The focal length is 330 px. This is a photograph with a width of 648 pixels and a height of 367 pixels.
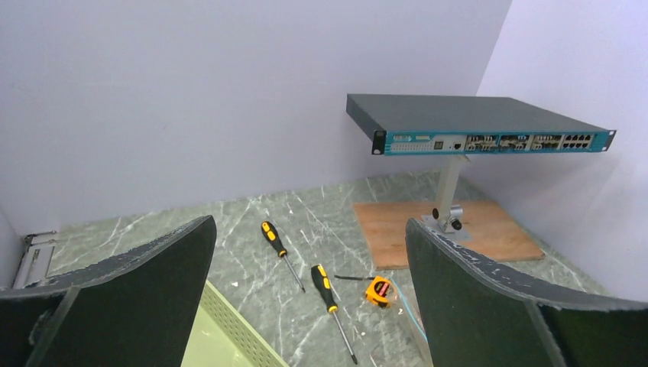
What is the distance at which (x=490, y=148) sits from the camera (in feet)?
1.905

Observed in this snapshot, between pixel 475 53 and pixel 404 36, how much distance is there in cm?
25.6

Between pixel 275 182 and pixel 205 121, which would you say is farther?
pixel 275 182

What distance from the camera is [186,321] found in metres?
0.119

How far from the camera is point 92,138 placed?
0.645m

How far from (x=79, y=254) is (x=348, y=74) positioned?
2.293 feet

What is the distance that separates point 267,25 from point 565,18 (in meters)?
0.678

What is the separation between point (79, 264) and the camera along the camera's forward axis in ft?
2.089

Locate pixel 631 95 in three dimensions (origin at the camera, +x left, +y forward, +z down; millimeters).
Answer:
(-627, 664, -184)

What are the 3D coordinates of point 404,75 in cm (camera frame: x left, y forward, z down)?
(-21.3, 85.9, -28.8)

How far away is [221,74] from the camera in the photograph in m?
0.677

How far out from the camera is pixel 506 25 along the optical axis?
882 millimetres

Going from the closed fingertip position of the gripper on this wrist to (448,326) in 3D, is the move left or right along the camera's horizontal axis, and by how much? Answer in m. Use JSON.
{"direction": "right", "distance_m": 0.043}

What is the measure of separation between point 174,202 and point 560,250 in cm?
97.7

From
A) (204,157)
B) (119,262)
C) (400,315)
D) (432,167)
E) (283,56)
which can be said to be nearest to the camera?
(119,262)

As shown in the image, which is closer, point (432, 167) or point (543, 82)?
point (543, 82)

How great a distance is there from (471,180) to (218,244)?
802 millimetres

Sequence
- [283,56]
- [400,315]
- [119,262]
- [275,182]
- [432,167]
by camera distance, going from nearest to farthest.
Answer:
[119,262]
[400,315]
[283,56]
[275,182]
[432,167]

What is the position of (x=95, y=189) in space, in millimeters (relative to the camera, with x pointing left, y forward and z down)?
(491, 703, 9)

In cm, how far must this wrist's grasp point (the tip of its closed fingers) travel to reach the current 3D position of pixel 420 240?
4.9

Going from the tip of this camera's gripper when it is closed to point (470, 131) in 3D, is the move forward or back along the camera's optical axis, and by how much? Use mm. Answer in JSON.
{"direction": "forward", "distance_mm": 416}

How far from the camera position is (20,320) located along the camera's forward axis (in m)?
0.054

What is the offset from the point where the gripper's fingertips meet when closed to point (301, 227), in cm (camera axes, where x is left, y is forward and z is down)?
(4.6, 64.7, 8.3)

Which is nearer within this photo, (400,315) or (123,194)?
(400,315)

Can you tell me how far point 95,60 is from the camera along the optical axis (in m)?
0.579

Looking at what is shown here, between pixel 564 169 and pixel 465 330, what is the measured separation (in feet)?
2.977

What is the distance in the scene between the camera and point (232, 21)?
0.632 metres
